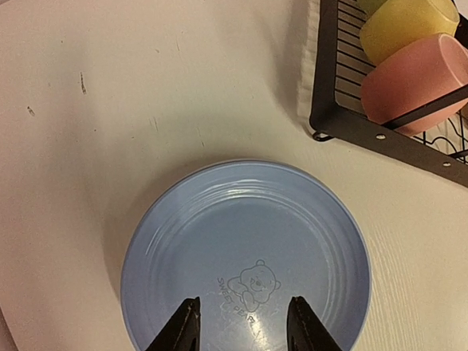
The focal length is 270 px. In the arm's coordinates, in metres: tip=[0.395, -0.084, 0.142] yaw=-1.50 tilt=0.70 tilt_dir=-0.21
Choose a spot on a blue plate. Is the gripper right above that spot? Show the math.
Blue plate: at (245, 236)
Spot straight below the gripper: (211, 272)
Gap right in the picture ≈ 0.026 m
Gap up in the picture ≈ 0.028 m
Picture right, in the arm's axes = (cos(yaw), sin(yaw)) = (cos(-1.50), sin(-1.50)) = (0.071, -0.997)
Picture up, in the arm's axes = (-sin(yaw), cos(yaw)) = (0.997, 0.071)
Move = gap right × picture right + gap up × picture up = 0.026 × (0.071, -0.997) + 0.028 × (0.997, 0.071) = (0.030, -0.024) m
New position = tip + move = (0.395, -0.084) + (0.030, -0.024) = (0.425, -0.108) m
Distance to move = √(0.030² + (-0.024)²) = 0.038 m
Lined up (within 0.02 m)? 0.038 ≥ 0.02, so no
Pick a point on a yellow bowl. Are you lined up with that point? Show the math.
Yellow bowl: at (419, 12)
Spot straight below the gripper: (211, 272)
Gap right in the picture ≈ 0.170 m
Gap up in the picture ≈ 0.221 m
Picture right, in the arm's axes = (cos(yaw), sin(yaw)) = (cos(-1.50), sin(-1.50)) = (0.071, -0.997)
Picture up, in the arm's axes = (-sin(yaw), cos(yaw)) = (0.997, 0.071)
Move = gap right × picture right + gap up × picture up = 0.170 × (0.071, -0.997) + 0.221 × (0.997, 0.071) = (0.232, -0.154) m
New position = tip + move = (0.395, -0.084) + (0.232, -0.154) = (0.627, -0.238) m
Distance to move = √(0.232² + (-0.154)²) = 0.278 m
Lined up (within 0.02 m)? 0.278 ≥ 0.02, so no
